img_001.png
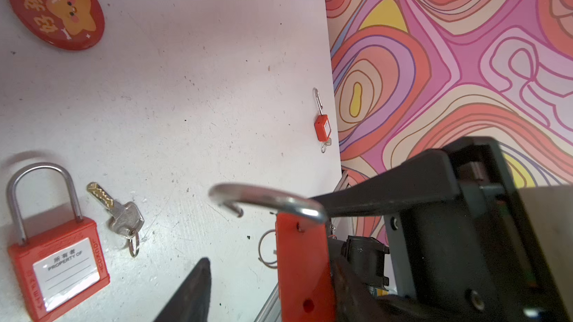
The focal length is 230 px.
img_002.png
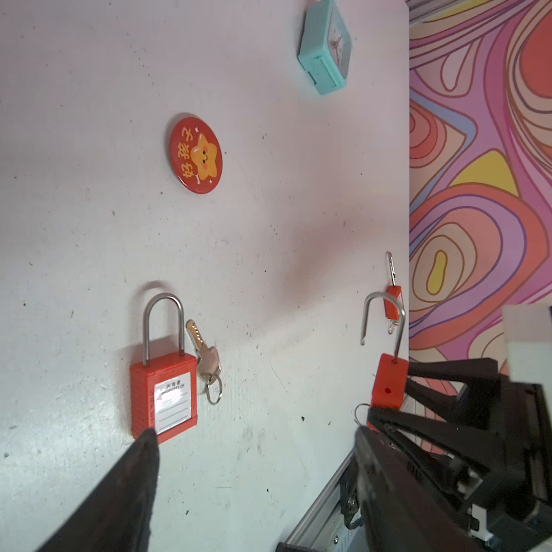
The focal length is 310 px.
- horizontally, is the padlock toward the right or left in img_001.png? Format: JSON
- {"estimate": "left"}
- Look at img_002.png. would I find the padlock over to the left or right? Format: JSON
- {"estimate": "left"}
